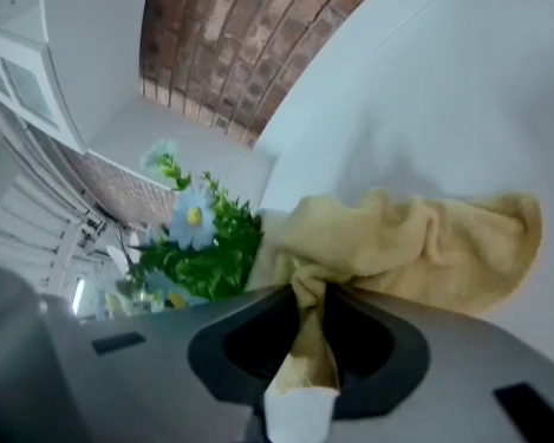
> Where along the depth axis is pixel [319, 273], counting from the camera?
Roughly 0.103 m from the viewpoint.
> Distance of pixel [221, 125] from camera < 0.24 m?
No
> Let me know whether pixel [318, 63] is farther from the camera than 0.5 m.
No
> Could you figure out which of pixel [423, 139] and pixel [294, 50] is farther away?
Probably pixel [294, 50].
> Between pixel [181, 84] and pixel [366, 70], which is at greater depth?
Pixel [181, 84] is farther.
